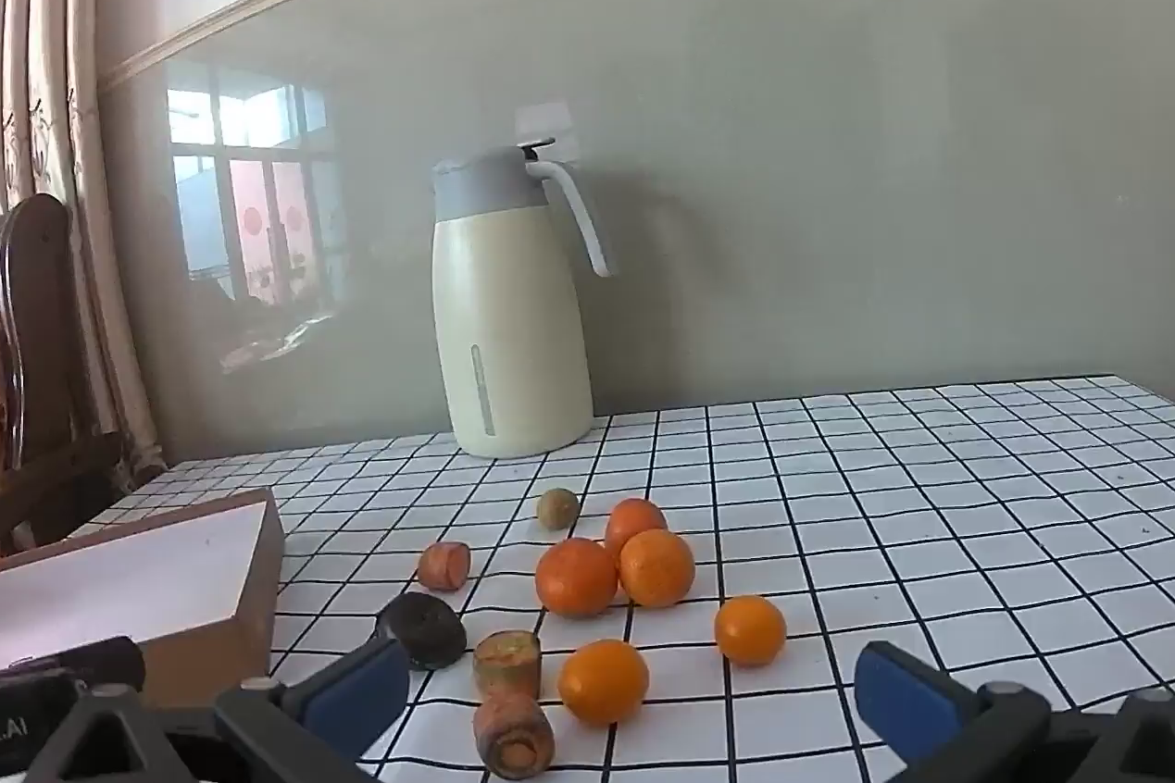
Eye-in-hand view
In camera-relative terms, what left/right, up/down and forward/back movement carries the cream thermos jug at column 509, row 331 to the position of the shallow cardboard box at column 185, row 582?
Answer: 220 mm left / 198 mm down / 140 mm back.
Which way across the photo must the orange at column 602, row 683 be dragged so that it reaches the shallow cardboard box at column 185, row 582? Answer right or left.
Answer: Left.
Does the orange at column 602, row 683 measure under 20 mm across?
Answer: No.
Suppose the orange at column 602, row 683 doesn't move. Would the cream thermos jug have to travel farther from the camera or closer to the camera to reach it?
Answer: Closer.
If someone slid the cream thermos jug over to the orange at column 602, row 683, would it travel up or down in the frame?
Answer: Down.
